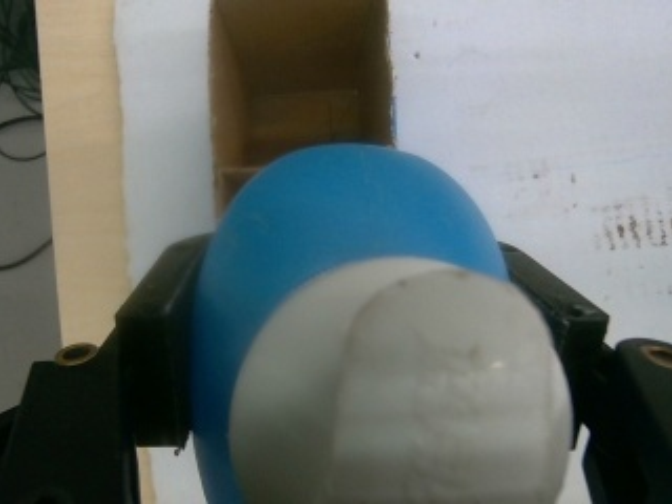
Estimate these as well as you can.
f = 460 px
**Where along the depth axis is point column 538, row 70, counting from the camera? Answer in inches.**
16.4in.

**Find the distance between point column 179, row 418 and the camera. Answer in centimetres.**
7.6cm.

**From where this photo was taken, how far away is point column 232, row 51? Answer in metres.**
0.303m.

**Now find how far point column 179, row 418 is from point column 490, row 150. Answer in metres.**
0.393m.

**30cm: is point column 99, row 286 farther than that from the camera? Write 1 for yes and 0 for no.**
1

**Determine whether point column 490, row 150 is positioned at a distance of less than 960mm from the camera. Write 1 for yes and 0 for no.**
1

